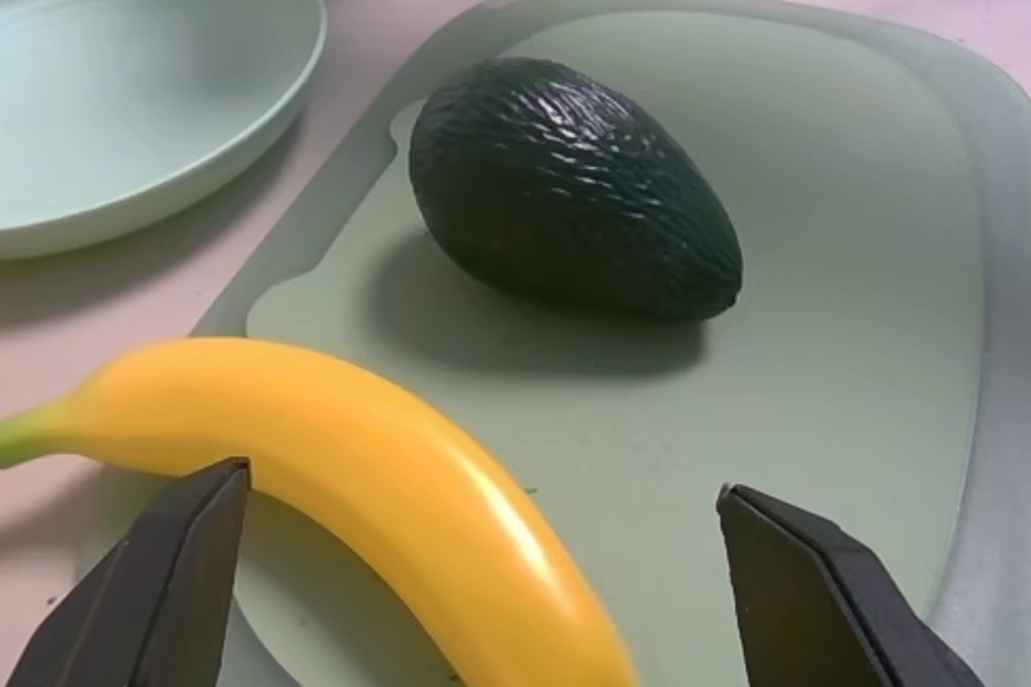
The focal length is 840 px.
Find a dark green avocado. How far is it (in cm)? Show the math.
Position in the image: (558, 195)
Edge pixels: (411, 154), (728, 217)
Size in the image = sqrt((728 - 411)**2 + (217 - 154)**2) = 323 px
Actual size ~ 8.7 cm
Distance from the camera = focal length * actual size / size in the image = 840 * 8.7 / 323 = 22.6 cm
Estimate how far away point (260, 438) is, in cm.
18.4
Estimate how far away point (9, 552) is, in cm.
20.9
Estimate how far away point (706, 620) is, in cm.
18.3
